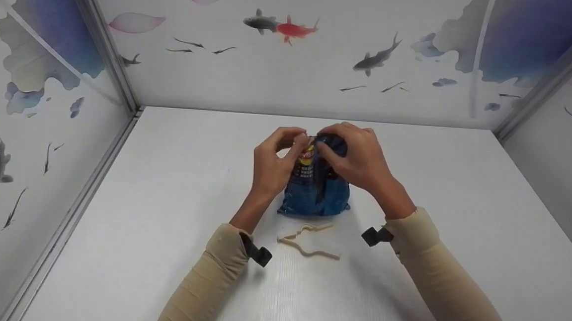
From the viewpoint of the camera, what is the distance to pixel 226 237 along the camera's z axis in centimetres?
43.0

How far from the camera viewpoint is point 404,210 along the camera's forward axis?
16.65 inches

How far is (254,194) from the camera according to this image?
465 millimetres

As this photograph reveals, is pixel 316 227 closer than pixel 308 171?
No

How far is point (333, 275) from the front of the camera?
1.752 ft

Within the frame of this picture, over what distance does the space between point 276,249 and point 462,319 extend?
320 mm

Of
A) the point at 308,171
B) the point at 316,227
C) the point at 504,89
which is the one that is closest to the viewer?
the point at 308,171

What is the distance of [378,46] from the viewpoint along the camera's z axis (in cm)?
70.3

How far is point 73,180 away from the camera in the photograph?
2.114 ft

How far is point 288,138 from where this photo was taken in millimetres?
512

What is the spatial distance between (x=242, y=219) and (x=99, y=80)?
0.588 m

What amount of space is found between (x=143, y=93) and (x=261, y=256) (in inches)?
25.10

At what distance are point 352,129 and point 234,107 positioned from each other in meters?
0.456

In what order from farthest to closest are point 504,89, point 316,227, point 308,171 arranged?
1. point 504,89
2. point 316,227
3. point 308,171

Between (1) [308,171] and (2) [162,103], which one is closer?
(1) [308,171]

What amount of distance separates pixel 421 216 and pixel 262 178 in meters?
0.265

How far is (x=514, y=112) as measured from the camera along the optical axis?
0.840m

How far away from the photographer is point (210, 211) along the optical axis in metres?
0.615

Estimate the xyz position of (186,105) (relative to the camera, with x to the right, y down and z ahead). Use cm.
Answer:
(-31.2, -17.3, 81.3)

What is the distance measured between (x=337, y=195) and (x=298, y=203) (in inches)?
3.46

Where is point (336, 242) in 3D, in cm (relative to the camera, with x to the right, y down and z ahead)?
(11.0, 17.7, 58.1)

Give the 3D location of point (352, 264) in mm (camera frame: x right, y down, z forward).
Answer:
(137, 215, 556)
